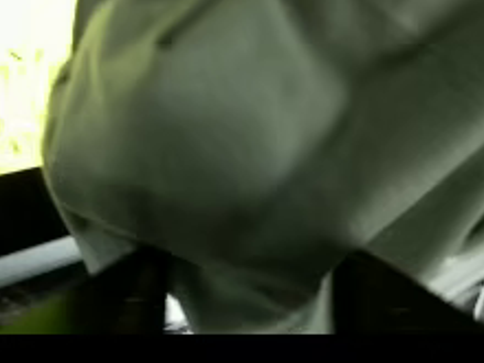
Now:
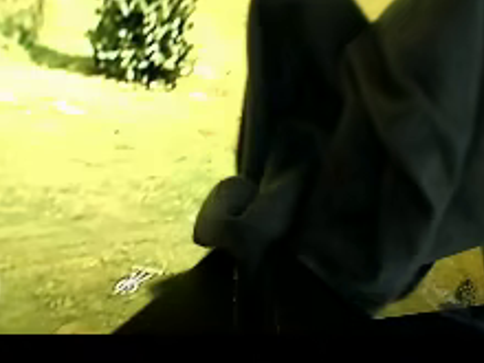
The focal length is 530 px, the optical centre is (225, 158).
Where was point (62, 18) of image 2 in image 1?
out of view
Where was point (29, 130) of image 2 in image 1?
out of view
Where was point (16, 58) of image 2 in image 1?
out of view
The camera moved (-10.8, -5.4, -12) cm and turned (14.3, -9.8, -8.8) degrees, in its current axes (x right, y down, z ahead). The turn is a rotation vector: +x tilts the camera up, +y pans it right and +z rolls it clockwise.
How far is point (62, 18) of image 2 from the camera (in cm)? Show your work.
Same point in image 1: out of view, so can't triangulate
Estimated depth: about 19.0 cm
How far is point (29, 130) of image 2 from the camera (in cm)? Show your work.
Same point in image 1: out of view, so can't triangulate
Estimated depth: about 19.7 cm
